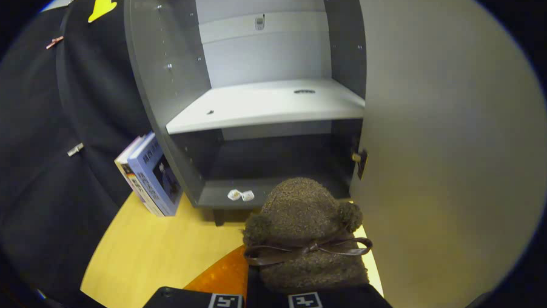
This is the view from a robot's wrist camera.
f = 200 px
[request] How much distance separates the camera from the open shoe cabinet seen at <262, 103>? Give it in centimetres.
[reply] Its depth is about 33 centimetres.
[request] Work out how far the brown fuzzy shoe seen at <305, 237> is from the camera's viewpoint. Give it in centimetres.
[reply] I'd estimate 11 centimetres.
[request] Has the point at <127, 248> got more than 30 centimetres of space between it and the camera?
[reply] yes
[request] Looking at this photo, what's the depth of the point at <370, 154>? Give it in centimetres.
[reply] Roughly 28 centimetres from the viewpoint.
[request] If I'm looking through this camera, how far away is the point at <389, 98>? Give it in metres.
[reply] It's about 0.21 metres away.
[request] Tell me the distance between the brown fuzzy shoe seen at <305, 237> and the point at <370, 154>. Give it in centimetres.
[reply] Straight line: 22 centimetres.
